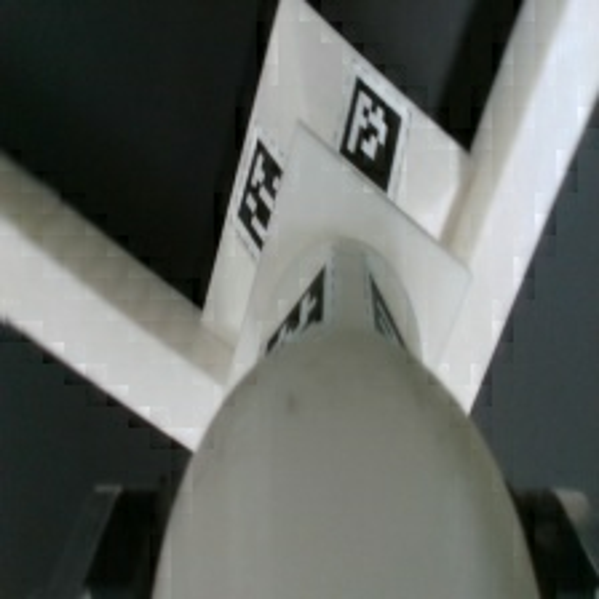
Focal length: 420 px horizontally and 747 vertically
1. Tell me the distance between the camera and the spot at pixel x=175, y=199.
18.3 cm
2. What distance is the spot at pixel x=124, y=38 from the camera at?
16.9 cm
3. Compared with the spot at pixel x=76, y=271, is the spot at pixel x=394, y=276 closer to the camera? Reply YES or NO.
YES
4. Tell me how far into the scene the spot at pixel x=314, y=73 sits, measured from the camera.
16.0 cm
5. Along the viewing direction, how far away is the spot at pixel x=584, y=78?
14.5 cm
